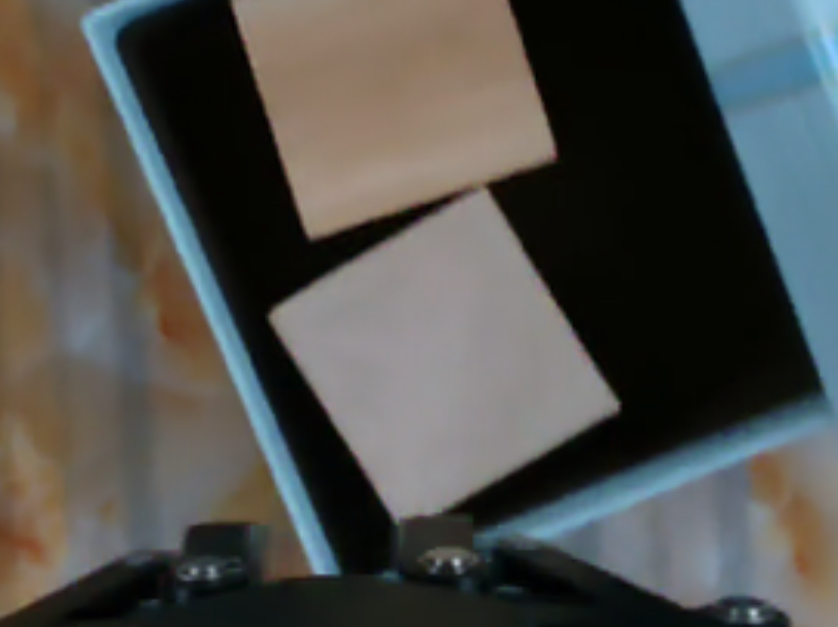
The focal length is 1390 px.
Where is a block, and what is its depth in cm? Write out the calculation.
Pixel: (381, 44)
Opposite edges: (270, 117), (519, 33)
Size in the image = sqrt((519 - 270)^2 + (117 - 33)^2) = 263 px
True size ≈ 5.9 cm
Depth = focal length * true size / size in the image = 1390 * 5.9 / 263 = 31.2 cm
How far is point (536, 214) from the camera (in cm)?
32.1
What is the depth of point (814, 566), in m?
0.369
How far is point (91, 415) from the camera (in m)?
0.382
